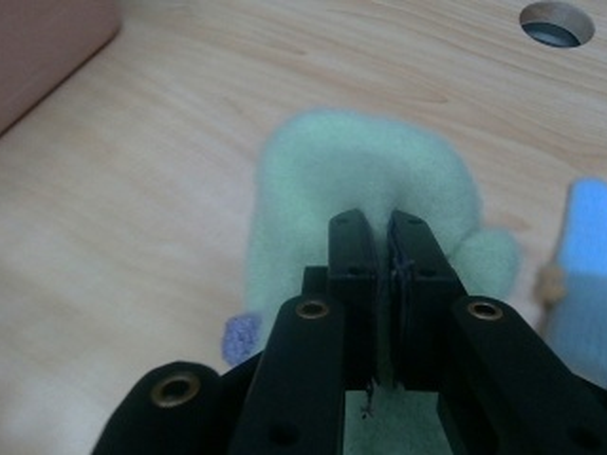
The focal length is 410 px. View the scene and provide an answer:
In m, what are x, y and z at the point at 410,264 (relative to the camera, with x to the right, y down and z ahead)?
(0.021, 0.007, 0.080)

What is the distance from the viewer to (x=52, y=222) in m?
0.226

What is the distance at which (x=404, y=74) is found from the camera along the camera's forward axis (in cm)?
25.7

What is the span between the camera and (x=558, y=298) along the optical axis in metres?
0.175

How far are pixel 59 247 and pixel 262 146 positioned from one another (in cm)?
11.7

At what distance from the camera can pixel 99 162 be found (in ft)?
0.796

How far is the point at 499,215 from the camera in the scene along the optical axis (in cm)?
20.6

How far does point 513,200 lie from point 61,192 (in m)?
0.243

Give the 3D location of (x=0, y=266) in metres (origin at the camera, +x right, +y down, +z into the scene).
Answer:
(-0.150, 0.019, 0.216)

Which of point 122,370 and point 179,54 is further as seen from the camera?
point 179,54

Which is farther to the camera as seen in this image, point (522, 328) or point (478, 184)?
point (478, 184)

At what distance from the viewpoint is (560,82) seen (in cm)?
24.4

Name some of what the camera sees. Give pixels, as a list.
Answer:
- mitten (359, 171)

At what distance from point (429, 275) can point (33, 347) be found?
0.634 ft

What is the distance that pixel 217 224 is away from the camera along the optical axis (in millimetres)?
217

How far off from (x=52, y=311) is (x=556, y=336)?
8.91 inches

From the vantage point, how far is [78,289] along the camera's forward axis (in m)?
0.207

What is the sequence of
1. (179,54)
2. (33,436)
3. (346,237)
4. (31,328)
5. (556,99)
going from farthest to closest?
(179,54) > (556,99) > (31,328) > (33,436) > (346,237)
